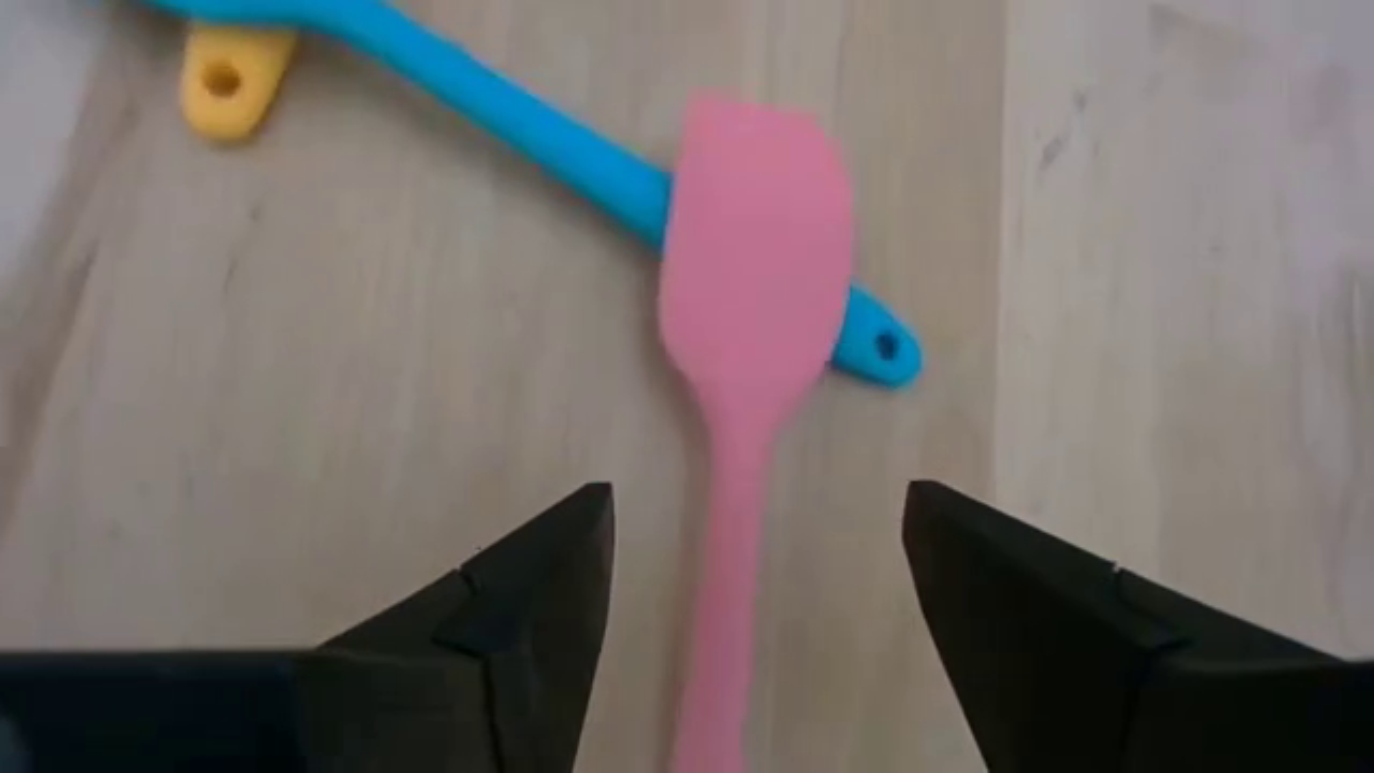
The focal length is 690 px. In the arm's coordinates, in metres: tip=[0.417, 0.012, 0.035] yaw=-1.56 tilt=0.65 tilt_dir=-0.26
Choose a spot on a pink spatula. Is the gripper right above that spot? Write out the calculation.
Pink spatula: at (739, 323)
Spot straight below the gripper: (715, 519)
Offset right in the image: about 0.002 m
Offset up in the image: about 0.038 m
Image right, in the arm's axes = (cos(yaw), sin(yaw)) = (cos(-1.56), sin(-1.56)) = (0.011, -1.000)
Image up, in the arm's axes = (-sin(yaw), cos(yaw)) = (1.000, 0.011)
Move = offset right * image right + offset up * image up = 0.002 * (0.011, -1.000) + 0.038 * (1.000, 0.011) = (0.038, -0.002) m
New position = tip + move = (0.417, 0.012) + (0.038, -0.002) = (0.455, 0.010) m
Distance to move = sqrt(0.038^2 + (-0.002)^2) = 0.038 m
Lined up (within 0.02 m)? 0.038 >= 0.02, so no
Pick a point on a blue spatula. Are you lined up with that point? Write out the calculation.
Blue spatula: at (494, 119)
Spot straight below the gripper: (715, 519)
Offset right in the image: about -0.047 m
Offset up in the image: about 0.076 m
Image right, in the arm's axes = (cos(yaw), sin(yaw)) = (cos(-1.56), sin(-1.56)) = (0.011, -1.000)
Image up, in the arm's axes = (-sin(yaw), cos(yaw)) = (1.000, 0.011)
Move = offset right * image right + offset up * image up = -0.047 * (0.011, -1.000) + 0.076 * (1.000, 0.011) = (0.075, 0.048) m
New position = tip + move = (0.417, 0.012) + (0.075, 0.048) = (0.492, 0.060) m
Distance to move = sqrt(0.075^2 + 0.048^2) = 0.089 m
Lined up (within 0.02 m)? 0.089 >= 0.02, so no
